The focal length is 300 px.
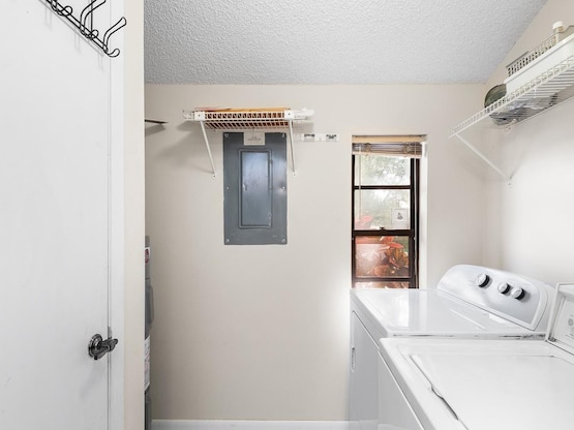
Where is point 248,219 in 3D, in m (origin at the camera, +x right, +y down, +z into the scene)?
(-0.26, 0.03, 2.07)

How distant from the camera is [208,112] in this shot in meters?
1.79

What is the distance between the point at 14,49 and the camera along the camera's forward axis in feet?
2.44

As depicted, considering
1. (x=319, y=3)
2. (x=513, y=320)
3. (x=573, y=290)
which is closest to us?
(x=573, y=290)

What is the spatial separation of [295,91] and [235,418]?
2253 millimetres

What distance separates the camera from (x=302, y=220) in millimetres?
2058

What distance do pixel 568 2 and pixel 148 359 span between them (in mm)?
2910

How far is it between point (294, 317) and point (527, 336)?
130cm

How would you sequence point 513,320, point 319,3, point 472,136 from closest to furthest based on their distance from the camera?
point 513,320 → point 319,3 → point 472,136

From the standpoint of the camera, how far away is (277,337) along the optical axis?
206 cm

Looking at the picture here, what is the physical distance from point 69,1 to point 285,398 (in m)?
2.28

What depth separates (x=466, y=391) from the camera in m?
0.80

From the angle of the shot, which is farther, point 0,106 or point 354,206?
point 354,206

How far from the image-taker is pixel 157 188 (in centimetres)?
210

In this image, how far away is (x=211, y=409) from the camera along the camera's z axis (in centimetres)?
206

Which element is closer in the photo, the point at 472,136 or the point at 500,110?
the point at 500,110

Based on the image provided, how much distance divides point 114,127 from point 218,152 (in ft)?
3.29

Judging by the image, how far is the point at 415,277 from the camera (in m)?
2.20

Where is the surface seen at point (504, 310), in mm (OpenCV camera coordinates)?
(990, 435, 1324)

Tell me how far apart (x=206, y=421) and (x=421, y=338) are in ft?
5.46

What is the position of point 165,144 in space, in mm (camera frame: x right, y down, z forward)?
(-827, -488, 2093)

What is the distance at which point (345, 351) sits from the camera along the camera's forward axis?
2022mm

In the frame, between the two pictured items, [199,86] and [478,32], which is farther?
[199,86]
